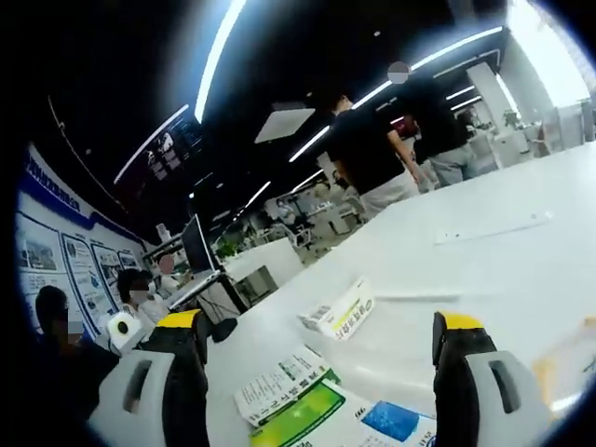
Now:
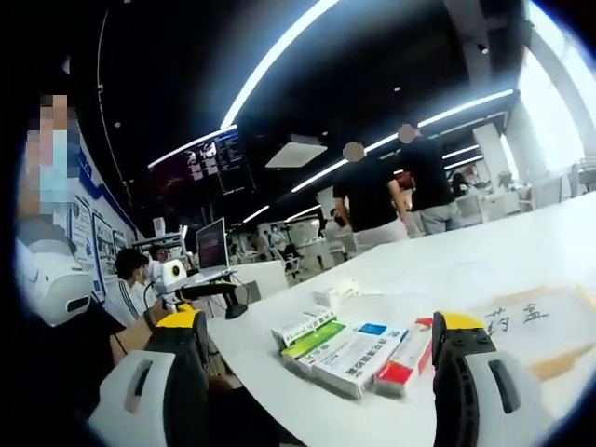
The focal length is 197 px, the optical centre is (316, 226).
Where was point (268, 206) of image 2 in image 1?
[270, 181]
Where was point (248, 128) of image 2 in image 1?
[226, 109]
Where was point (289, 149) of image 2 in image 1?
[274, 119]
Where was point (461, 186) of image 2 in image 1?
[468, 127]
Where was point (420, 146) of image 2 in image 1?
[417, 86]
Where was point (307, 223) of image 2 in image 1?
[314, 190]
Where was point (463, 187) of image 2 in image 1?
[470, 128]
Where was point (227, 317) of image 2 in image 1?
[215, 339]
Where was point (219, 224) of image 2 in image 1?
[193, 225]
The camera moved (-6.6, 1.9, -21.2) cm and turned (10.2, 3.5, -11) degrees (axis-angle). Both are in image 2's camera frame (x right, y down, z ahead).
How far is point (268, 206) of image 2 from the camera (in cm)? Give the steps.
Match in image 1: (270, 181)
Lens distortion: small
Corrected for the turn = (270, 181) rotated by (-10.2, -3.5, 11) degrees = (265, 207)
Parallax in x = 265 - 268 = -3 px, too small to triangulate
Estimated depth ≈ 523.5 cm
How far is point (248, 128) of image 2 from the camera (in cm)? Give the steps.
Match in image 1: (226, 109)
Lens distortion: too large to triangulate
Estimated depth ≈ 270.3 cm
